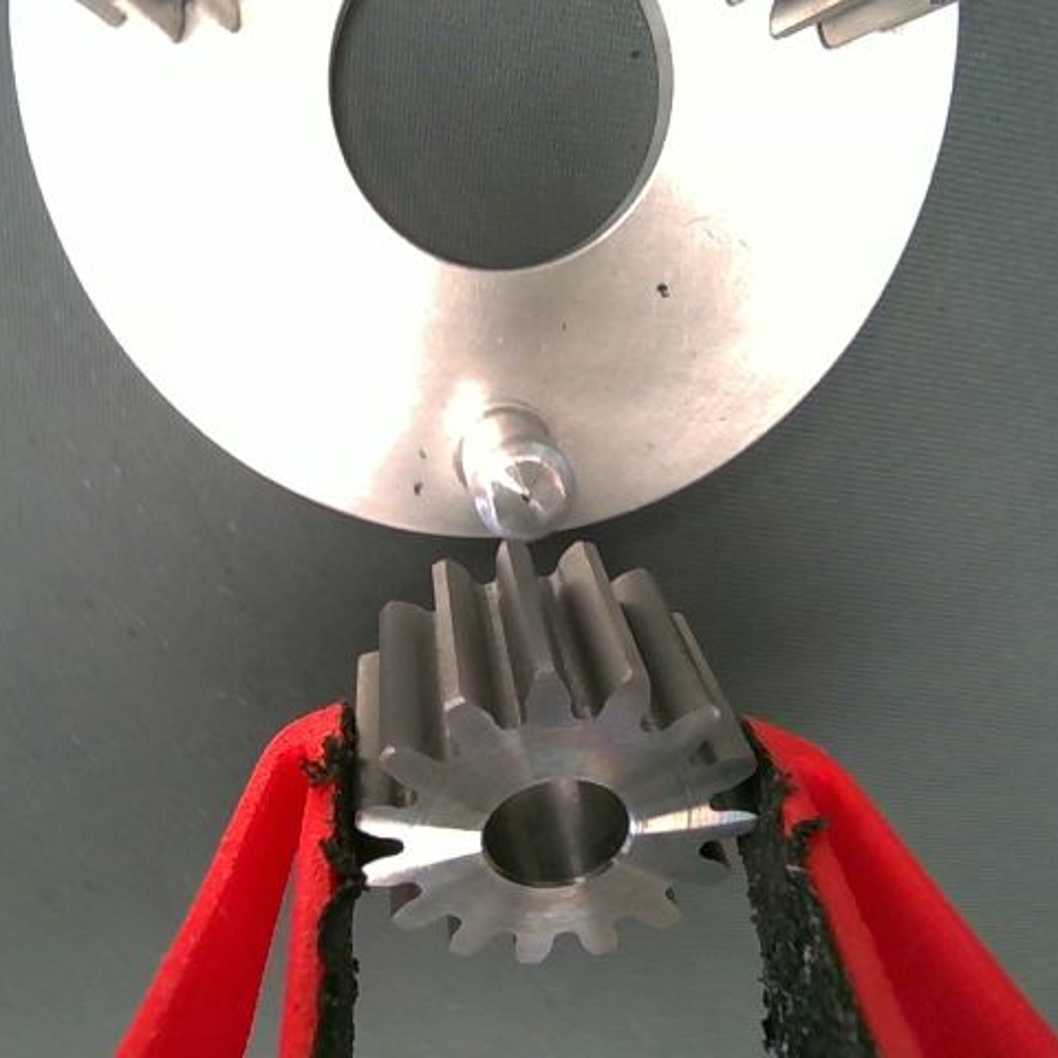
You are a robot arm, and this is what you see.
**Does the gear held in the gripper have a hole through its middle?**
Yes, it does.

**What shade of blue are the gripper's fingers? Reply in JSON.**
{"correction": "The gripper's fingers are not blue.", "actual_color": "red"}

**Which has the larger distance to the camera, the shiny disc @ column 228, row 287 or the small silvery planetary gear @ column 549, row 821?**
The shiny disc.

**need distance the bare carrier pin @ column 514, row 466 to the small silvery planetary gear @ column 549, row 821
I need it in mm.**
Around 49 mm.

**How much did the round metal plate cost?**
I can't tell the plate's price from a photo.

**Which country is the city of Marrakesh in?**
Marrakesh is in Morocco.

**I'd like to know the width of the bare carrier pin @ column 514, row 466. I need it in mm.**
Around 14 mm.

